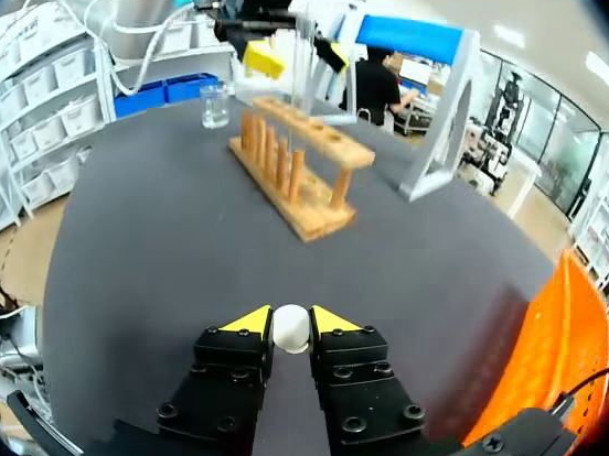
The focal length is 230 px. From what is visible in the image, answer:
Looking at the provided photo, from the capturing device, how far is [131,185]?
0.267 meters

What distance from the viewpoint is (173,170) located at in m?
0.304

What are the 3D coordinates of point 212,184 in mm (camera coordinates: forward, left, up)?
(286, 121, 57)

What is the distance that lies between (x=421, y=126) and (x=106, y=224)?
3780 millimetres

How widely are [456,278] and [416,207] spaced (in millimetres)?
120

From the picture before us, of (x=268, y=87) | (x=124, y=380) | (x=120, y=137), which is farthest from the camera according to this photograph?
(x=268, y=87)

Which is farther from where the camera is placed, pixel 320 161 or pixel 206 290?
pixel 320 161

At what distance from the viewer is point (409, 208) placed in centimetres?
29.7

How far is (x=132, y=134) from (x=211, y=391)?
0.575 meters

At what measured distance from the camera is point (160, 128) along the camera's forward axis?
1.409 ft

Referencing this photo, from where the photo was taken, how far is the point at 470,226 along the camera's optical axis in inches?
11.32

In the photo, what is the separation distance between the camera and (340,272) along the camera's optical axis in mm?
210

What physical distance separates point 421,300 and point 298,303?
11.7cm

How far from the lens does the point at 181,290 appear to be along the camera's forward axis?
17.4 centimetres

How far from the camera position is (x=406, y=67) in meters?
1.746

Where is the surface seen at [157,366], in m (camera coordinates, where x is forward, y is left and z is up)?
(0.123, 0.107, -0.103)

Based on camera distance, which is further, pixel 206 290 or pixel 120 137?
pixel 120 137
